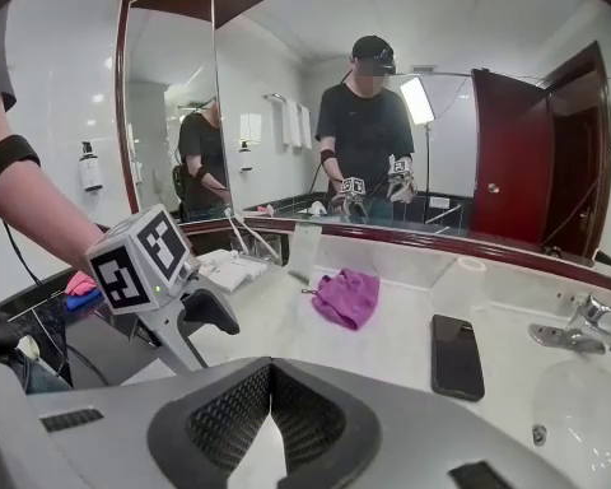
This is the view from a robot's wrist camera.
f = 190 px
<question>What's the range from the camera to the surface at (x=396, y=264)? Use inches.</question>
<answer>17.9 inches.</answer>
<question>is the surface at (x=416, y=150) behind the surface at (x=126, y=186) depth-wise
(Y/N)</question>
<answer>Y.</answer>
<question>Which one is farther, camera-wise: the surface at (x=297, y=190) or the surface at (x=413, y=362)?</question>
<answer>The surface at (x=297, y=190).</answer>
